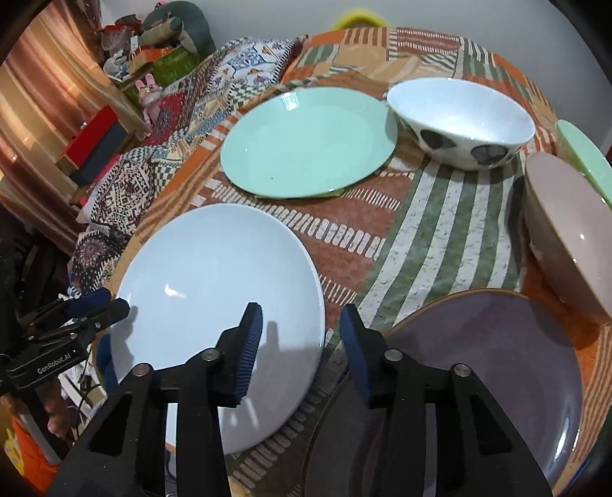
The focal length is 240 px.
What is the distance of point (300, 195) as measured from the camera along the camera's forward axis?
0.179 meters

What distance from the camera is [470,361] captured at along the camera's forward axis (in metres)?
0.089

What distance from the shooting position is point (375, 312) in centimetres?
13.2

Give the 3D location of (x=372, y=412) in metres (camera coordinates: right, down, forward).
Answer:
(0.036, 0.078, 0.094)

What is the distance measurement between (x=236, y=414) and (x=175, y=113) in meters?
0.792

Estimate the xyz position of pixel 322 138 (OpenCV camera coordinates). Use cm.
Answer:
(2.3, -11.7, 21.9)

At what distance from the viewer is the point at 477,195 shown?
138 millimetres

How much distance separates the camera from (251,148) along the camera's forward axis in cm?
23.4

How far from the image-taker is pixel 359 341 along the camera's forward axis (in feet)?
0.284

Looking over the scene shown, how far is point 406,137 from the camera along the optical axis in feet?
0.636

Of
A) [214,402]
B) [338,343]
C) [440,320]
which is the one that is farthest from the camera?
[338,343]

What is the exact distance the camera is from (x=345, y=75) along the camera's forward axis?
28.8 cm

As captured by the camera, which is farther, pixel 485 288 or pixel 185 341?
pixel 185 341

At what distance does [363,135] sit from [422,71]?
0.991ft

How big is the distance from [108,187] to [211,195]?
1.740 ft

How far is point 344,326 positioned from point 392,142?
0.167m

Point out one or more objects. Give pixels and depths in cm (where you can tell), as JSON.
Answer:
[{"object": "pink bowl", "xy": [566, 229]}, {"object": "green bowl", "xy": [585, 161]}, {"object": "curtain", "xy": [41, 99]}, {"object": "pink toy rabbit", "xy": [150, 96], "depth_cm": 56.5}, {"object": "spotted white bowl", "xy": [459, 119], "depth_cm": 17.8}, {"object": "white plate", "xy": [214, 275], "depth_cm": 17.3}]

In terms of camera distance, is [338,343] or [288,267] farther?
[288,267]
